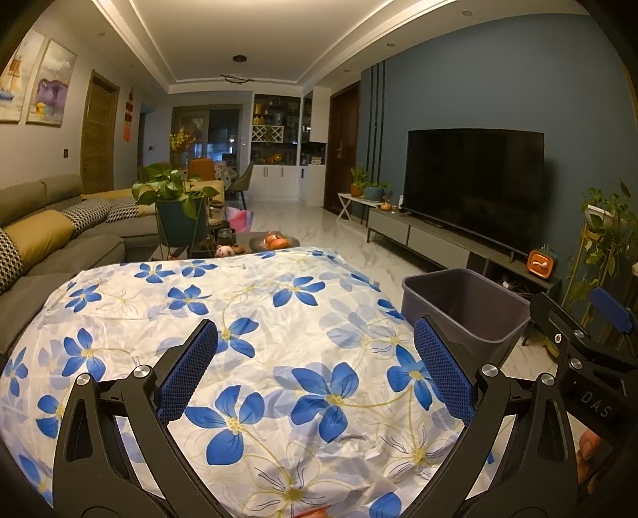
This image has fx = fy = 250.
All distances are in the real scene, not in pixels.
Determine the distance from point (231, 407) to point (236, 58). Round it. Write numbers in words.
fourteen feet
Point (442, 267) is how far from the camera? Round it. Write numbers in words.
five feet
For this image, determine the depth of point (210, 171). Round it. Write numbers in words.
nine feet
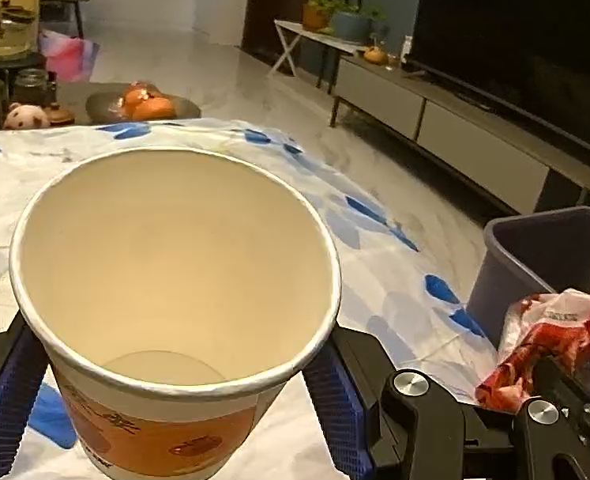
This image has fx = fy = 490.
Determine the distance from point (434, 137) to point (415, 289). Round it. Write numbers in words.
six feet
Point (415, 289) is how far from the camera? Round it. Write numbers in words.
one foot
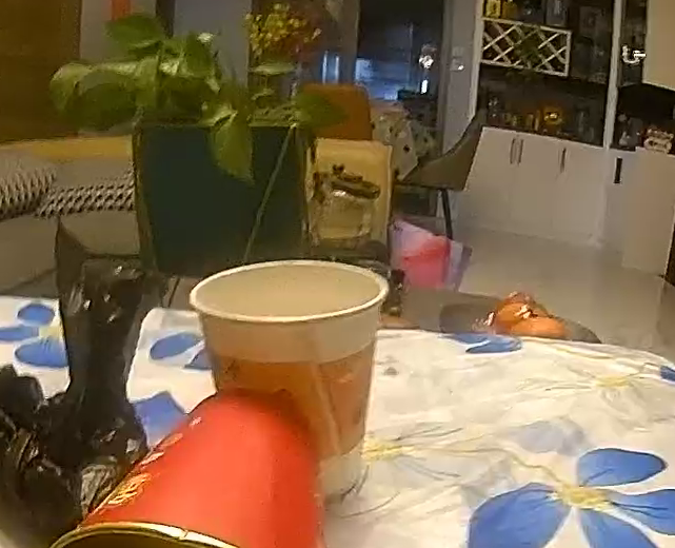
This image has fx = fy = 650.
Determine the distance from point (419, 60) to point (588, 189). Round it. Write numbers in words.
five feet
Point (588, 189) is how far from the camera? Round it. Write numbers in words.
fifteen feet
